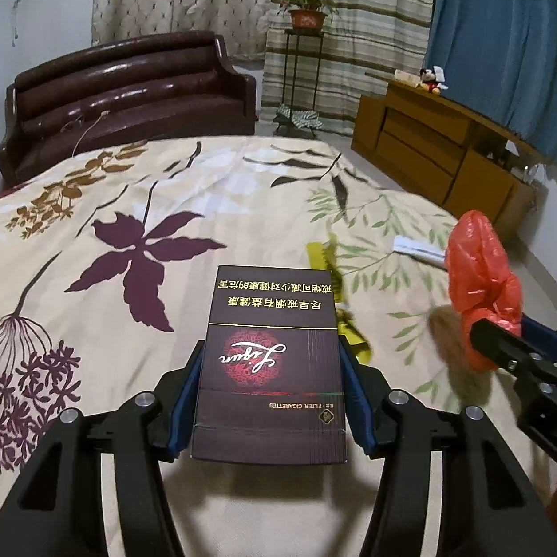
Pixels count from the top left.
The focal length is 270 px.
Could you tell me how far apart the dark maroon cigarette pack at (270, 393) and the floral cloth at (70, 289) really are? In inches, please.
A string stretched from the dark maroon cigarette pack at (270, 393) to the floral cloth at (70, 289) would measure 6.7 inches.
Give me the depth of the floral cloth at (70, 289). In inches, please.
Relative to the camera, the floral cloth at (70, 289) sits at a depth of 6.5 inches.
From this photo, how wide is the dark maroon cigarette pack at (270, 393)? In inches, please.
In reality, the dark maroon cigarette pack at (270, 393) is 2.1 inches wide.
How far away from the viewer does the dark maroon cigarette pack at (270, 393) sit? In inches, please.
In camera coordinates, the dark maroon cigarette pack at (270, 393) has a depth of 3.6 inches.
